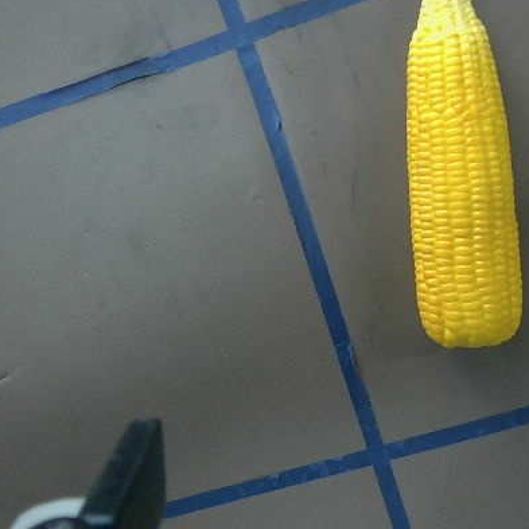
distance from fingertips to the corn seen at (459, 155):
15.8 cm
